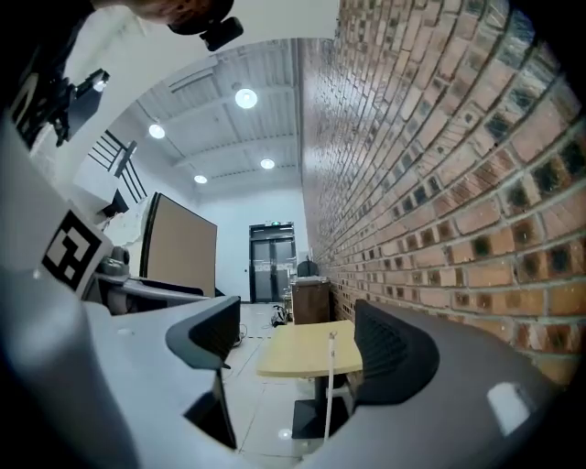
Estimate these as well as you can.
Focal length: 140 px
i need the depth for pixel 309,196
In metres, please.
3.576 metres
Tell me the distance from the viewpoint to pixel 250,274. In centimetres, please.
528.1 centimetres
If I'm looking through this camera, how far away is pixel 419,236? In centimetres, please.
34.1 centimetres
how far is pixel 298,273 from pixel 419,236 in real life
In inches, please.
105.7 inches
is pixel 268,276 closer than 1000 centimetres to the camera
yes
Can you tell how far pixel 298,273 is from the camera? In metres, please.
2.866 metres
